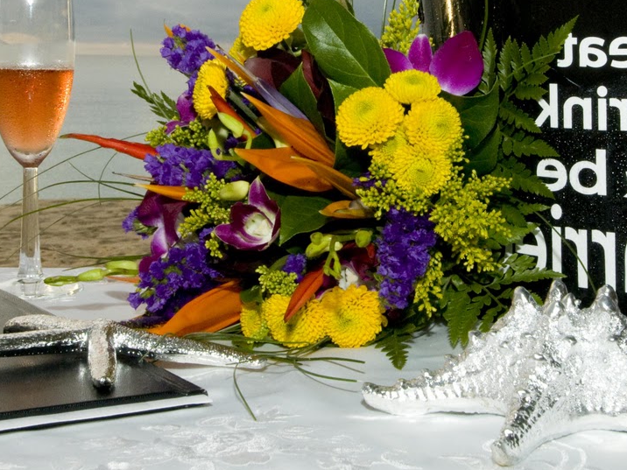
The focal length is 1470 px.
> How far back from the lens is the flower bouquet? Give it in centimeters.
78.5 cm
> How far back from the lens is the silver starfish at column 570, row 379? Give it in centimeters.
65.7 cm
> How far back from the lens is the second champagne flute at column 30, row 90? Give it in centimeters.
100.8 cm
